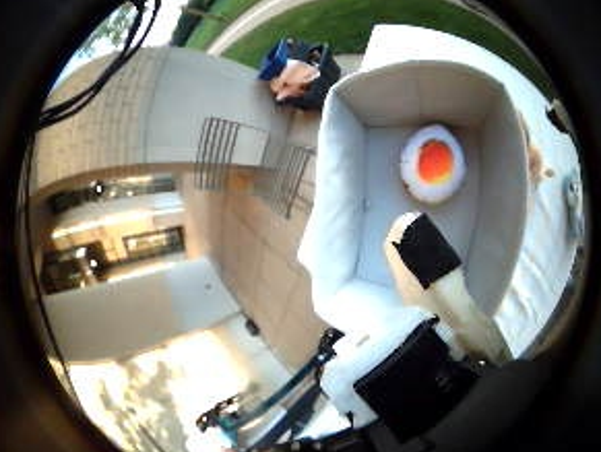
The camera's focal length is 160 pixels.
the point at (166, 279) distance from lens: 10 feet
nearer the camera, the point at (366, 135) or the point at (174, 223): the point at (366, 135)
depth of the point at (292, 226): 5 feet
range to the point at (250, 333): 8 feet
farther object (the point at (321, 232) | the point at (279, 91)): the point at (279, 91)
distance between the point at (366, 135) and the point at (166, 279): 15 feet
